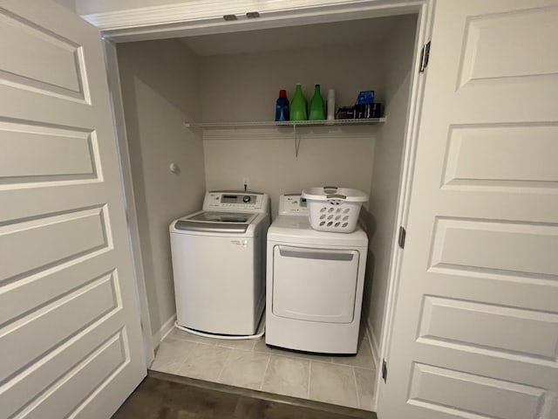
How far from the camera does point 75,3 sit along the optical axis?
3.46ft

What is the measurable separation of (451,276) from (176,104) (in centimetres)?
211

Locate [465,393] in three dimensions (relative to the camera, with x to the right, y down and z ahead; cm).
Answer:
(87, 86, 104)

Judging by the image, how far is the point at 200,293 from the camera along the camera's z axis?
1707 mm

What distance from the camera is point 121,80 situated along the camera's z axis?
133cm

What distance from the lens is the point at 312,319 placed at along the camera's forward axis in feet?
5.07

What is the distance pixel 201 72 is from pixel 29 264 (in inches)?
78.9

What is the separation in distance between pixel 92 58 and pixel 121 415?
1851mm

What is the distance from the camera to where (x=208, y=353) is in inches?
65.4

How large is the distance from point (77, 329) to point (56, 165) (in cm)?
73

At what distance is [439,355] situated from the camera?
1.04 m

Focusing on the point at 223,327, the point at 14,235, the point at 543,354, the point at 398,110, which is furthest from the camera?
the point at 223,327

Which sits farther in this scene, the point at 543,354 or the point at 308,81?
the point at 308,81

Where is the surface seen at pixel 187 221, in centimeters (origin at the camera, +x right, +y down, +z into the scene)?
(-69, 9, 167)

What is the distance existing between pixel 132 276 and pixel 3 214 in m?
0.68

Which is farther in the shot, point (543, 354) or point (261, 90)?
point (261, 90)

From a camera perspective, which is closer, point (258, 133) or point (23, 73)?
point (23, 73)

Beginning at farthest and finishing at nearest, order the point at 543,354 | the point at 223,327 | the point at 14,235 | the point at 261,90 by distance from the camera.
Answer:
the point at 261,90 → the point at 223,327 → the point at 543,354 → the point at 14,235

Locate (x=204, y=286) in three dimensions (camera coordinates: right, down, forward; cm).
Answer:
(-56, 58, 168)

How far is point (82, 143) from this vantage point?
99 centimetres

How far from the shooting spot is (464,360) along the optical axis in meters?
1.01

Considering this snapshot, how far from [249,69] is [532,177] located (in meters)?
2.08

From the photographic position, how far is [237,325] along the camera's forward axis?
174 cm
